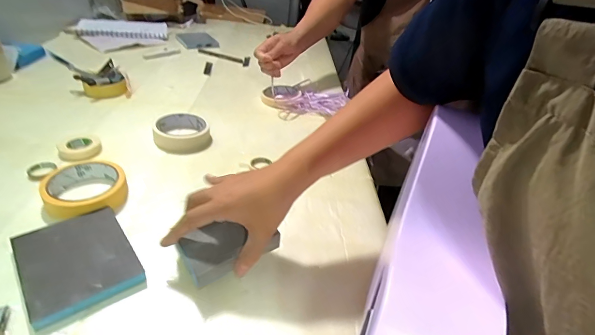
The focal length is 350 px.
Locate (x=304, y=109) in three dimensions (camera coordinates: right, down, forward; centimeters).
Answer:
(1.4, -12.2, 74.5)

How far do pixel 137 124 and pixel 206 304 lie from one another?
15.65 inches

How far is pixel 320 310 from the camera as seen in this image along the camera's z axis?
35.8cm

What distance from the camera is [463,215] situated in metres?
0.246

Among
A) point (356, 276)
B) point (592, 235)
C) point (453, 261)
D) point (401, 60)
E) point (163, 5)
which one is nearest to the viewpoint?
point (592, 235)

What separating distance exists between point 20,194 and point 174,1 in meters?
0.871

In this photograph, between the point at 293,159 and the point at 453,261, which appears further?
the point at 293,159

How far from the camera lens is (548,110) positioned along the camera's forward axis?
160mm

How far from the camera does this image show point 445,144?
0.268 m

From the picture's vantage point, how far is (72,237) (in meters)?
0.385

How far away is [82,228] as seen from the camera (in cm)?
39.8

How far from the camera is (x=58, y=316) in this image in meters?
0.319

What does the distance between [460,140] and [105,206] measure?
397mm

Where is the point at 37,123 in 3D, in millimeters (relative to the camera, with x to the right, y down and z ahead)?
(-445, -76, 602)

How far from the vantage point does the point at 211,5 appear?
51.87 inches

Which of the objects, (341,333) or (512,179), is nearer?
(512,179)

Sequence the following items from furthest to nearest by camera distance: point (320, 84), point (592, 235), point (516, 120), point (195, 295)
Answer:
point (320, 84), point (195, 295), point (516, 120), point (592, 235)

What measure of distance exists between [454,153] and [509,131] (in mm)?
84

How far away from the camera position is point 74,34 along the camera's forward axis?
99.0cm

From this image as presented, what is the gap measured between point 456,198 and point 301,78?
2.926 feet

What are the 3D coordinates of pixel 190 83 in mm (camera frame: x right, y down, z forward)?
(-246, -194, 808)

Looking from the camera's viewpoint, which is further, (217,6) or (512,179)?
(217,6)

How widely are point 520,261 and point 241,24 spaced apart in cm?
127.9
